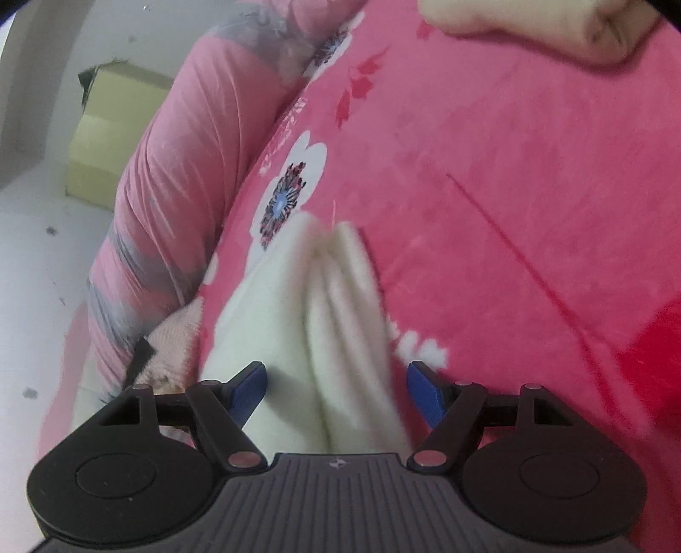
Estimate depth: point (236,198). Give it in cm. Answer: 69.1
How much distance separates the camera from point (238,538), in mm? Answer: 36
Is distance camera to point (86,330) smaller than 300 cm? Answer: yes
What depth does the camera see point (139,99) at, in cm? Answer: 151.0
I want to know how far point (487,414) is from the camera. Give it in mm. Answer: 83
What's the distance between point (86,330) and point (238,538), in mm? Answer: 1867
